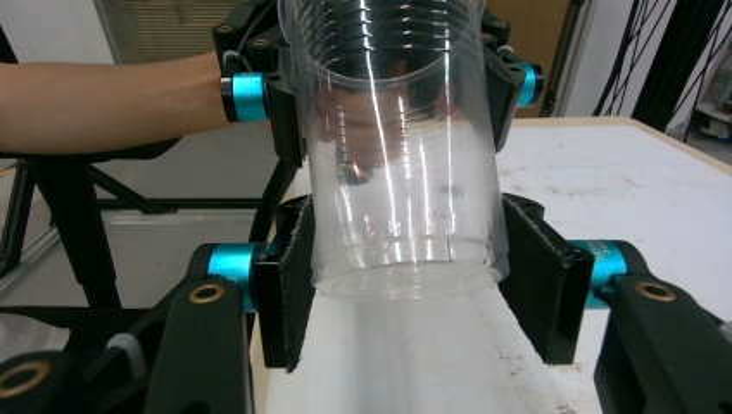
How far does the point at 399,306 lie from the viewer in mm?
265

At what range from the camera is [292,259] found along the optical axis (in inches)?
3.22

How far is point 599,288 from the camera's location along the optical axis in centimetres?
7.7

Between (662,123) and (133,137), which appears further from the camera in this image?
(662,123)

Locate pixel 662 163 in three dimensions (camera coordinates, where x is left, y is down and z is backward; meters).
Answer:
(-0.368, -0.054, -0.462)

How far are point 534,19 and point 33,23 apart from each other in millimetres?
2333

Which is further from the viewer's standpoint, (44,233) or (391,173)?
(44,233)

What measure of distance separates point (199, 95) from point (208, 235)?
1141 mm

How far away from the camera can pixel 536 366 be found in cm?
22.4

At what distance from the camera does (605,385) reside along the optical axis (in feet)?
0.24

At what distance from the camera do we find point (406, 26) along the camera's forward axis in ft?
0.28

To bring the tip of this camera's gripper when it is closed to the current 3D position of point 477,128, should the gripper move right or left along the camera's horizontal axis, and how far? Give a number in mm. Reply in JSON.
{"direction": "right", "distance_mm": 18}

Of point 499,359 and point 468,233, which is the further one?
point 499,359

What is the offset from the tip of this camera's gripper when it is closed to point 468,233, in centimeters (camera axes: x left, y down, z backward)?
(-1.4, 0.0, 2.8)

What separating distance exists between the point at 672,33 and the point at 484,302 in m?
1.34

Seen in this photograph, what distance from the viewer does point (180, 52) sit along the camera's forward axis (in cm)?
197.1

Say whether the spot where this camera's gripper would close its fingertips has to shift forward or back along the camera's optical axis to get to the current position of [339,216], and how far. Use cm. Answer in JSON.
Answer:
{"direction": "back", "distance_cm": 2.6}

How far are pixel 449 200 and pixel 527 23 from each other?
1.88 m

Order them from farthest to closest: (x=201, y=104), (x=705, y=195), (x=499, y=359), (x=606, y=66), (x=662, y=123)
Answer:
(x=606, y=66)
(x=662, y=123)
(x=705, y=195)
(x=201, y=104)
(x=499, y=359)

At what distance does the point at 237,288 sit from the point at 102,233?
55.4 cm

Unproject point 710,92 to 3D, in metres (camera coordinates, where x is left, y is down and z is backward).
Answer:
(-2.062, -0.683, -2.231)

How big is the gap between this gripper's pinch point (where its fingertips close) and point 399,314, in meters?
0.16

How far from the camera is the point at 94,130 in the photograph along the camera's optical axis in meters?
0.32

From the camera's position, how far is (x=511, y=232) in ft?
0.31

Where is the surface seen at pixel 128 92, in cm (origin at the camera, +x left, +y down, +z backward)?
(19.1, -9.2, -30.1)

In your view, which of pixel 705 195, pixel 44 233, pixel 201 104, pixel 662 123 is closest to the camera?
pixel 201 104

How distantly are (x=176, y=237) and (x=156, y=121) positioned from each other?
1.15m
